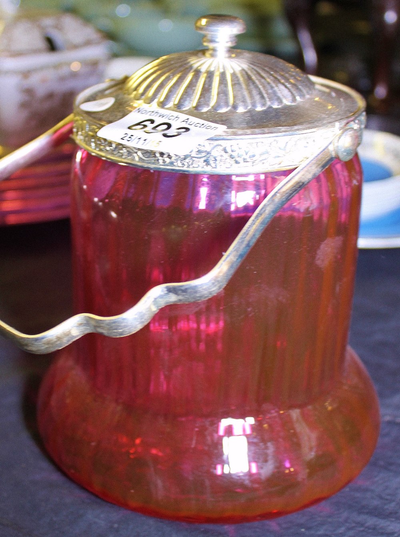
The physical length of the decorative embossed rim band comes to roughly 11.2 cm.
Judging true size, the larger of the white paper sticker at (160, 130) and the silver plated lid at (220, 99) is the silver plated lid.
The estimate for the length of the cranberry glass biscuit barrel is 20.9 cm.
